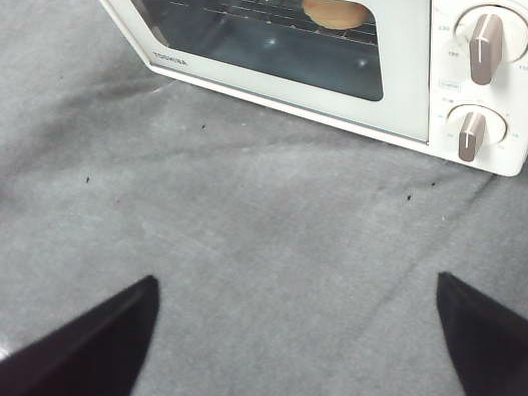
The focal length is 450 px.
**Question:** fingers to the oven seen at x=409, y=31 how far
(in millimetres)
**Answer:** That's about 188 millimetres.

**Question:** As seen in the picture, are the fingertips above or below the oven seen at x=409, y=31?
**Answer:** The fingertips appear below the oven seen at x=409, y=31 in the picture.

